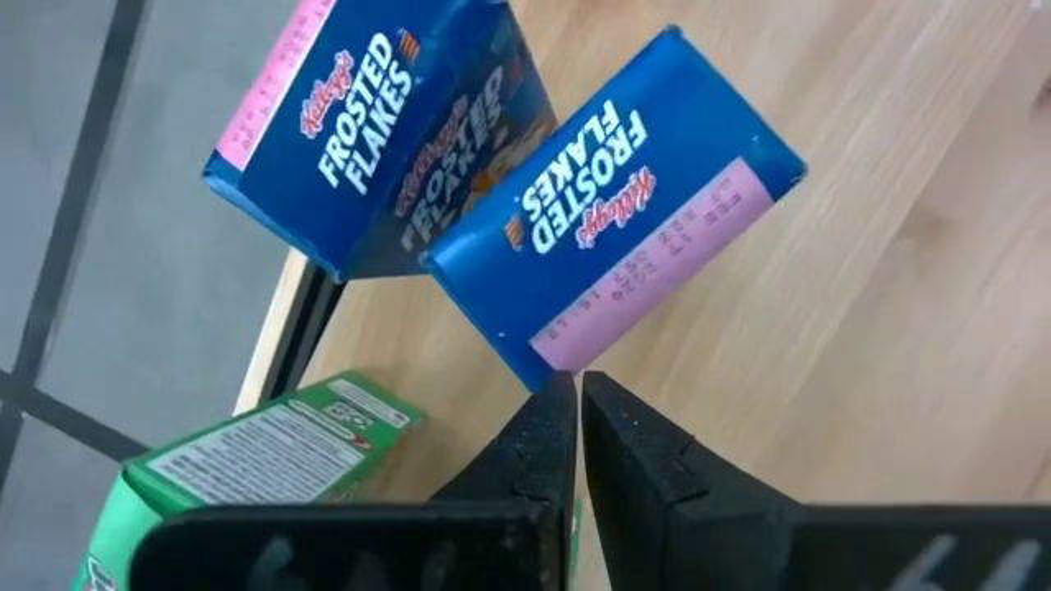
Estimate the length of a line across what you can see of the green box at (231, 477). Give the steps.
Physical size ~ 11.7 cm
Opposite edges: (91, 541), (401, 401)
Apparent size = sqrt((401 - 91)**2 + (541 - 401)**2) = 340 px
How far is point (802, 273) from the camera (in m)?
0.217
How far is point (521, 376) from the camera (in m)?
0.112
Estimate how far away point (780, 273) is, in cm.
21.9
